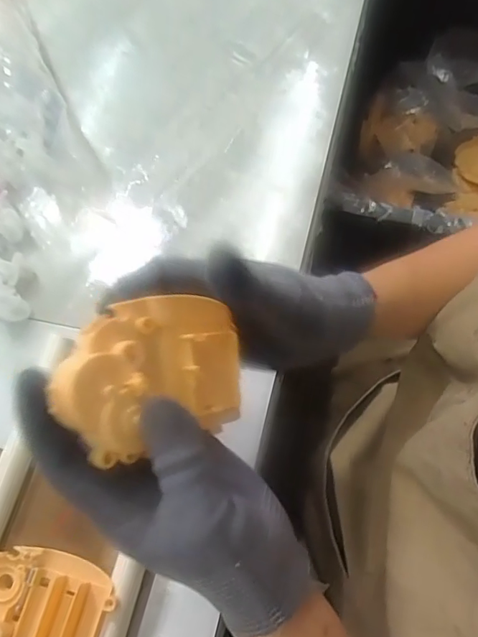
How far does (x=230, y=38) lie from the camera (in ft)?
1.788

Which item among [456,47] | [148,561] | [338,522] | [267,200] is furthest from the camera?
[456,47]

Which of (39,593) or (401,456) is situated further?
(39,593)

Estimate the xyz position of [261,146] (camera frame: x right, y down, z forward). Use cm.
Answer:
(2.4, -15.3, 47.9)

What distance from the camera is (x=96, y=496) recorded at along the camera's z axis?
0.209m

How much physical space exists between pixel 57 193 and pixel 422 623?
1.443 feet

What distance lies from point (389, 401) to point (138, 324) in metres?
0.268

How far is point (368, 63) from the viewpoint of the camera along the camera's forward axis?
2.573 ft

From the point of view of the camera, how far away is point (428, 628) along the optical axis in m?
0.207

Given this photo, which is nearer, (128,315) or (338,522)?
(128,315)

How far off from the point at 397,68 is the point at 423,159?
0.545 feet

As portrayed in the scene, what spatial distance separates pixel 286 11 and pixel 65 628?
1.955 ft

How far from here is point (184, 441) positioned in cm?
20.6

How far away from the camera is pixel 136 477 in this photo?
0.219m

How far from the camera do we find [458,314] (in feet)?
1.027

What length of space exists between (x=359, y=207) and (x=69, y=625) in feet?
1.481

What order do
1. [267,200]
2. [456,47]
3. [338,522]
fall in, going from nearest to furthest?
[338,522]
[267,200]
[456,47]

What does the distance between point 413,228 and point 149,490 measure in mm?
411

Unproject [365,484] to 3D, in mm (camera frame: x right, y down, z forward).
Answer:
(104, 136, 382)

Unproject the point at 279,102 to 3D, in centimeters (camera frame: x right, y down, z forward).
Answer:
(4.2, -20.1, 50.2)

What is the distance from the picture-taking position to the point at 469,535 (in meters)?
0.217

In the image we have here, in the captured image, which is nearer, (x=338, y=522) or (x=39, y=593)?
(x=39, y=593)

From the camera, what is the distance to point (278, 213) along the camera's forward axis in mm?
452
